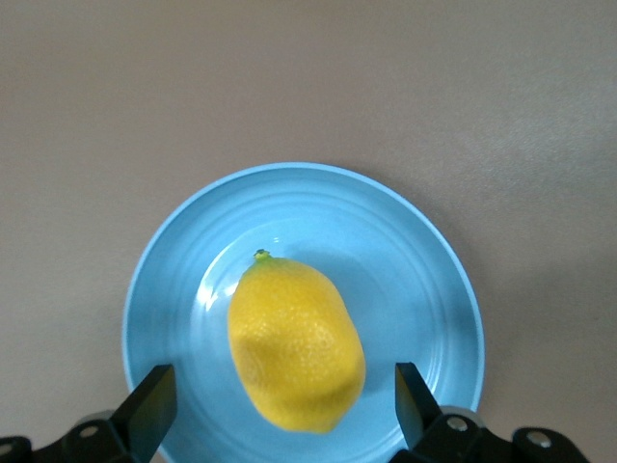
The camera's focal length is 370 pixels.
Question: The blue plate at (424, 280) never gets reached by a sideways scan starting at the image centre if the scan goes which way, right or left?
Answer: left

Question: If the blue plate at (424, 280) were pushed sideways toward the image's nearest edge, would it go right or left?
Answer: right

